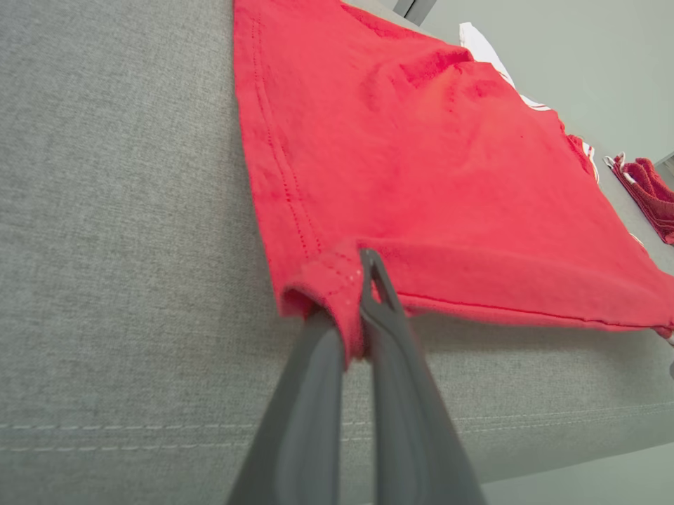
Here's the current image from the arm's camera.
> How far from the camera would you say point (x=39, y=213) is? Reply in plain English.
Point (x=39, y=213) is at a depth of 122 millimeters.
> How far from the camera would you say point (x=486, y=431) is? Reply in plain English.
Point (x=486, y=431) is at a depth of 193 millimeters.
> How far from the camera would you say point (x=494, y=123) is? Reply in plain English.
Point (x=494, y=123) is at a depth of 312 millimeters.
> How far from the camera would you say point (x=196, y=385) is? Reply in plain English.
Point (x=196, y=385) is at a depth of 131 millimeters.
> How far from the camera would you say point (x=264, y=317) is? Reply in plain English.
Point (x=264, y=317) is at a depth of 148 millimeters.
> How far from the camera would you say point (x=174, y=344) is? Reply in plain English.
Point (x=174, y=344) is at a depth of 130 millimeters.
